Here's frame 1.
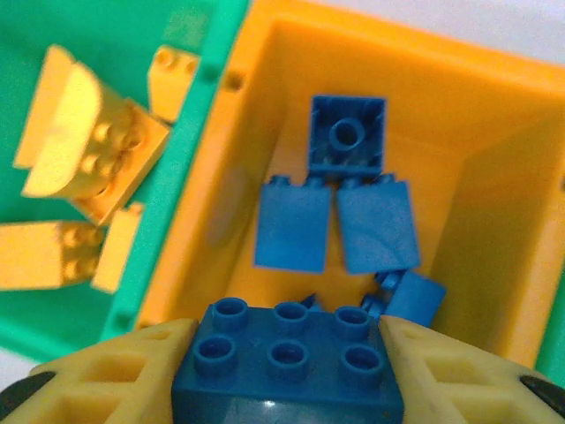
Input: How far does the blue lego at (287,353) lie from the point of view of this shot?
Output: The scene depth at the blue lego at (287,353) is 2.9 inches.
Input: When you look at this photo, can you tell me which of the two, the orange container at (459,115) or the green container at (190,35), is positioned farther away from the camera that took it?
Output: Of the orange container at (459,115) and the green container at (190,35), the one with the larger depth is the green container.
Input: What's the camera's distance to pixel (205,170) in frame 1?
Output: The estimated depth of pixel (205,170) in frame 1 from the camera is 4.6 inches.
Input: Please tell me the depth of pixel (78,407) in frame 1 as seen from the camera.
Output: The camera's distance to pixel (78,407) in frame 1 comes out to 2.4 inches.
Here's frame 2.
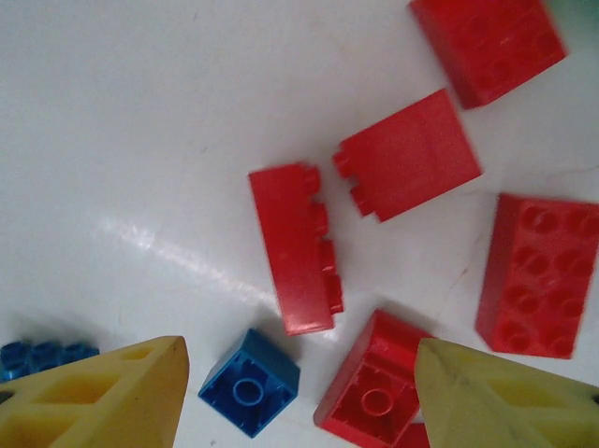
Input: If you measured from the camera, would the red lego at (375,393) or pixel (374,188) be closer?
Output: For the red lego at (375,393) versus pixel (374,188), closer to the camera is pixel (374,188).
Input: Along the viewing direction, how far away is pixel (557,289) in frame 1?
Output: Pixel (557,289) in frame 1 has a depth from the camera of 4.1 inches.
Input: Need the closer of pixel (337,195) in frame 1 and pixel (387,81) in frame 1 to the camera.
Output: Between pixel (337,195) in frame 1 and pixel (387,81) in frame 1, the one more in the foreground is pixel (387,81) in frame 1.
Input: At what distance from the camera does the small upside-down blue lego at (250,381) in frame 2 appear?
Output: The range from the camera to the small upside-down blue lego at (250,381) in frame 2 is 6.1 inches.
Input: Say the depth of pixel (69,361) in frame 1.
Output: Pixel (69,361) in frame 1 has a depth from the camera of 2.7 inches.
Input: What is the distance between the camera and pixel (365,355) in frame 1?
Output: From the lens, pixel (365,355) in frame 1 is about 2.9 inches away.
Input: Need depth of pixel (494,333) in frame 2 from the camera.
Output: The distance from the camera to pixel (494,333) in frame 2 is 5.8 inches.
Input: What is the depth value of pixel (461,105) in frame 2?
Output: The distance between the lens and pixel (461,105) in frame 2 is 5.8 inches.
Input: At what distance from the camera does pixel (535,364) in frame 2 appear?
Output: Pixel (535,364) in frame 2 lies at roughly 6.6 inches from the camera.
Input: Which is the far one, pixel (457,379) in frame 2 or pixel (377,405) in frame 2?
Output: Of pixel (457,379) in frame 2 and pixel (377,405) in frame 2, the one farther from the camera is pixel (377,405) in frame 2.
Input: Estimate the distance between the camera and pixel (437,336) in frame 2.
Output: From where the picture was taken, pixel (437,336) in frame 2 is about 6.6 inches away.
